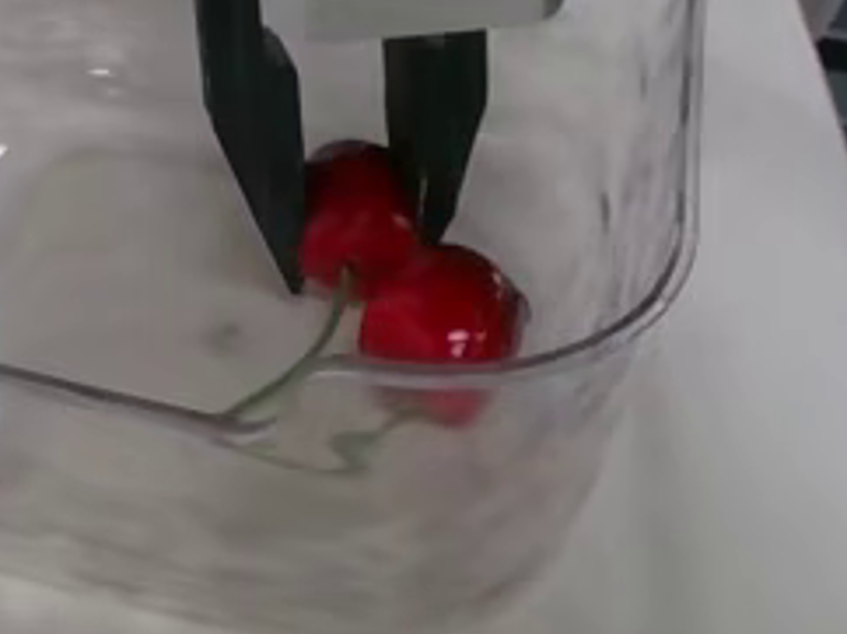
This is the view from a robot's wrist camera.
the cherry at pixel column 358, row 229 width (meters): 0.021
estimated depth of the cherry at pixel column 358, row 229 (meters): 0.266
